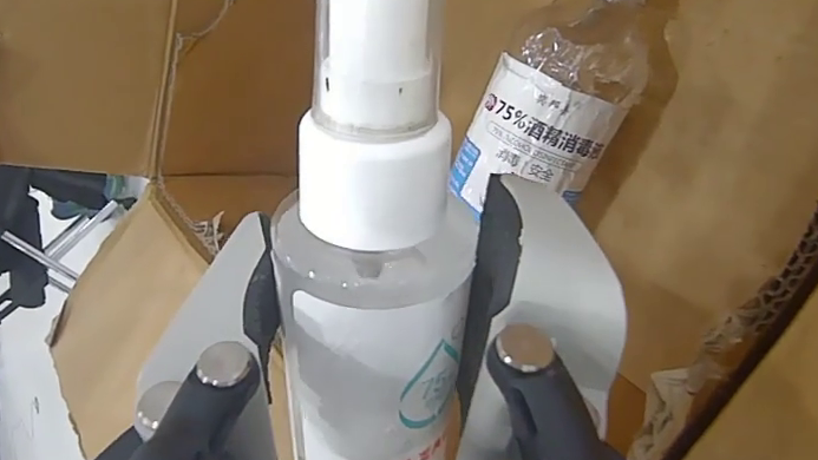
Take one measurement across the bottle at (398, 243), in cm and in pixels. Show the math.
Real span ≈ 3.6 cm
Opposite edges: (271, 228), (473, 252)
Span in the image = sqrt((473 - 271)^2 + (252 - 228)^2) = 203 px
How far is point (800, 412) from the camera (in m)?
0.100
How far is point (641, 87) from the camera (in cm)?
25.2
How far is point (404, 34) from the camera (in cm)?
7.7
